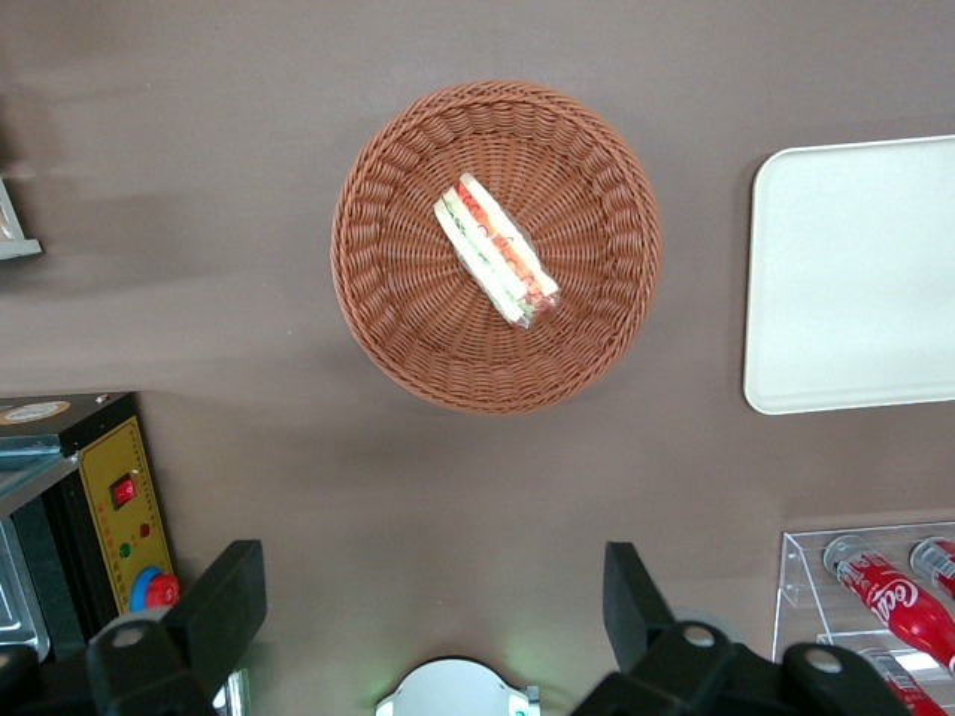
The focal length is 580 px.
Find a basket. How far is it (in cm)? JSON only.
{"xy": [390, 299], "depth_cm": 56.7}
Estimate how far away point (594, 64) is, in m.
0.522
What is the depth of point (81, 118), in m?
0.527
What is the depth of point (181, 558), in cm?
65.5
